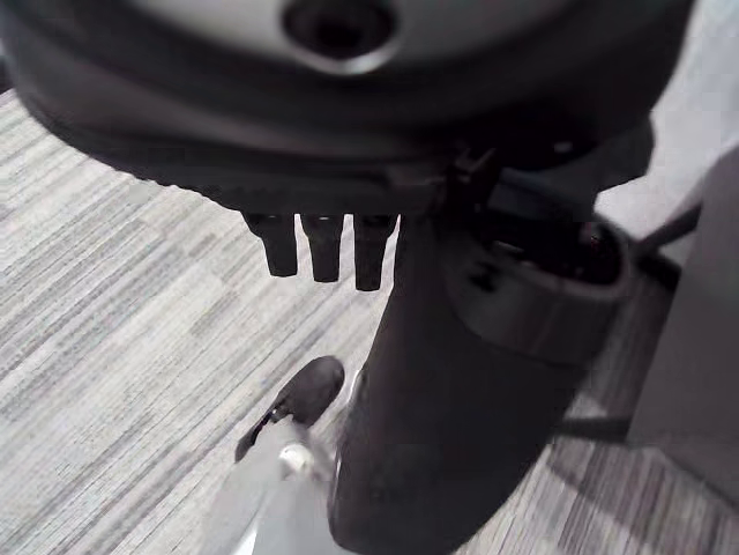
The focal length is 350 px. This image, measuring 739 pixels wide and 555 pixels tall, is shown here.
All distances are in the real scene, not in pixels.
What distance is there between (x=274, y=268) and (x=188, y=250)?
0.538 metres

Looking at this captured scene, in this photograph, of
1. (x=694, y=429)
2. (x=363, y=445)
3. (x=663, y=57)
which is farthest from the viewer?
(x=694, y=429)

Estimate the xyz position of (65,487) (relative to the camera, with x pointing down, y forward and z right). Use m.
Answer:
(0.264, 0.452, -0.405)

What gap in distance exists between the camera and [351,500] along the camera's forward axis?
0.125 m

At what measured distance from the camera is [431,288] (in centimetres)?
7.1

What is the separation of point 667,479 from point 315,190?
0.812 metres

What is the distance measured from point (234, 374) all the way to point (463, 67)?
0.569 meters

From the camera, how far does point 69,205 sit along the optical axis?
618mm

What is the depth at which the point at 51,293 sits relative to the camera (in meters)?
0.551

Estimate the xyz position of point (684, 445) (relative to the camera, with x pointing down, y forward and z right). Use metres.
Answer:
(0.133, 0.291, 0.266)

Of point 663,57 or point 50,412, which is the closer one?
point 663,57

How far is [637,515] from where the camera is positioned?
0.553m

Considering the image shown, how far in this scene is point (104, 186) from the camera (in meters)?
0.641

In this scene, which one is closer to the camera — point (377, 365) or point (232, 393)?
point (377, 365)

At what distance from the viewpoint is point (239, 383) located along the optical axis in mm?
537

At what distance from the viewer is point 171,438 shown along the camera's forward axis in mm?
493

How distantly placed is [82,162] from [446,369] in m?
0.846

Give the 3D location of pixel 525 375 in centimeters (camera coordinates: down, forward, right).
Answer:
(1.7, 7.0, 3.1)

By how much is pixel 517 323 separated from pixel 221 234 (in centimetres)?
65.1

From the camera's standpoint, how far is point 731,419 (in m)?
0.260

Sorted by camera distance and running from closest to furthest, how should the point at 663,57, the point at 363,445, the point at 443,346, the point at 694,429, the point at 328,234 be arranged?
the point at 663,57 → the point at 443,346 → the point at 363,445 → the point at 328,234 → the point at 694,429

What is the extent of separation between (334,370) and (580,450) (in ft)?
1.419

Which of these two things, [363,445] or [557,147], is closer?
[557,147]
